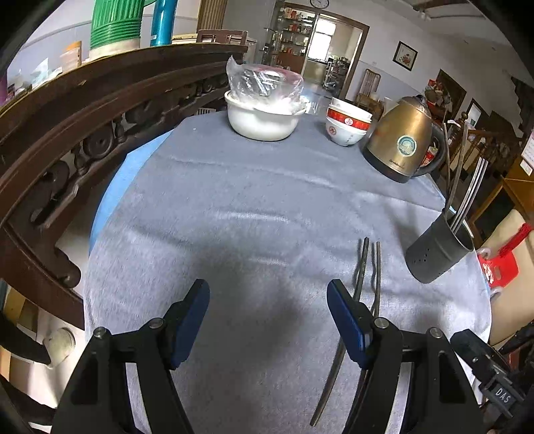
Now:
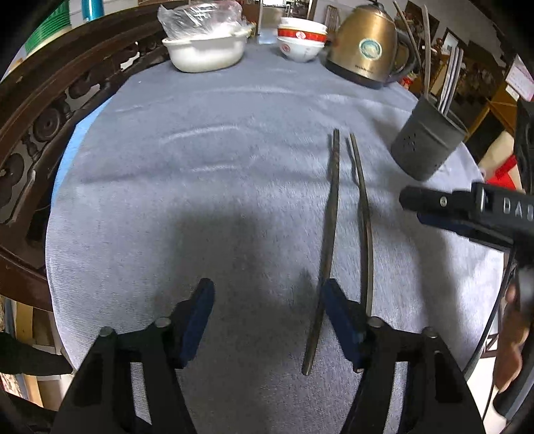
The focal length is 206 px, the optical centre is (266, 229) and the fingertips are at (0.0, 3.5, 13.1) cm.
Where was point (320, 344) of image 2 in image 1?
[326, 406]
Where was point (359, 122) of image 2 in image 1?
[384, 225]
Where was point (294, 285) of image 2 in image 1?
[313, 360]
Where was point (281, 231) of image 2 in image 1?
[313, 325]
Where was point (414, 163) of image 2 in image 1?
[423, 269]
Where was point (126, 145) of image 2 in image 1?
[180, 204]
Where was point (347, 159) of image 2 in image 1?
[370, 266]
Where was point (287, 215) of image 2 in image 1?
[319, 313]
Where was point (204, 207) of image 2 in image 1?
[256, 295]
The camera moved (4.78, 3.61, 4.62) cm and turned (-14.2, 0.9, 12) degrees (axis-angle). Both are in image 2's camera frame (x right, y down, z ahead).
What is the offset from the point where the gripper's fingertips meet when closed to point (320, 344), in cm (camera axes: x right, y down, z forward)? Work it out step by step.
Match in image 1: (326, 406)
Lens distortion: too large to triangulate
Estimated depth: about 12.7 cm
Right of the camera: about 3.9 cm
Down from the camera: about 8.3 cm
From the fingertips = (right, down, depth) - fingertips = (3.9, 8.3, 12.7) - (0.0, 3.5, 13.1) = (3.9, 4.8, -0.4) cm
Between the fingers? no
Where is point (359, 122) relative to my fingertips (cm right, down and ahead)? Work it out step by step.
Match in image 1: (384, 225)
Lens distortion: too large to triangulate
Estimated depth: about 25.4 cm
Right of the camera: about 13.9 cm
Down from the camera: about -15.9 cm
From the fingertips = (right, down, depth) - fingertips = (13.9, -15.9, 25.4) - (0.0, 3.5, 13.1) = (13.9, -19.4, 12.3) cm
Between the fingers? no
